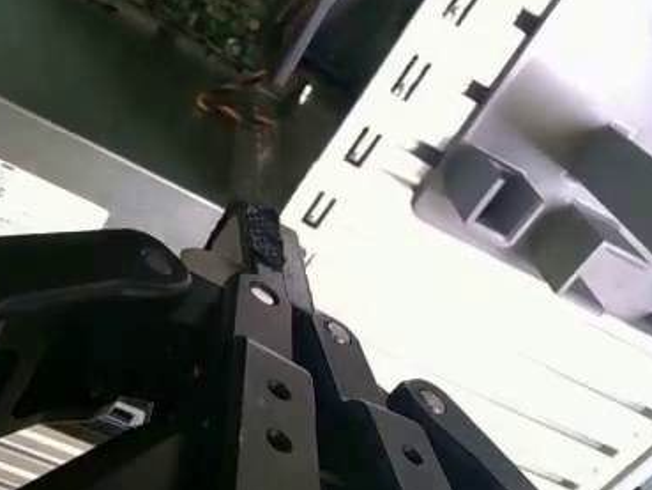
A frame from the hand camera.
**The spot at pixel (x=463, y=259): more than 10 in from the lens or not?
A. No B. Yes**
B

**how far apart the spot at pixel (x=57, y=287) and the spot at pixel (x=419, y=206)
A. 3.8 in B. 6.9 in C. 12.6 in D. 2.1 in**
C

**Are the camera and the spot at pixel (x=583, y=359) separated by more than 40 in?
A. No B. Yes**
A

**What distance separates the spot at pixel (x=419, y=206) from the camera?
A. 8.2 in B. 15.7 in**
B

